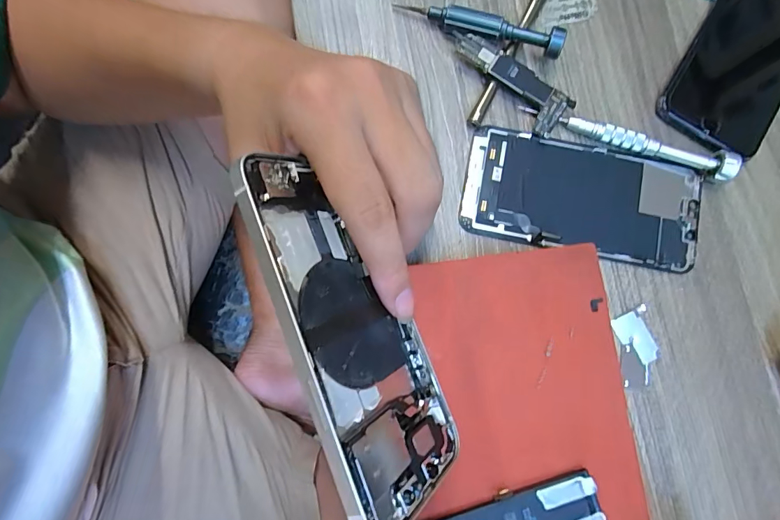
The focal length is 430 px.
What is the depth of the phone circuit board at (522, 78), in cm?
25.5
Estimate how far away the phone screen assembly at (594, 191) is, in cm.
25.6
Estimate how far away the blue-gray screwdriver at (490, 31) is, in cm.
25.8
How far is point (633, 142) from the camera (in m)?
0.249
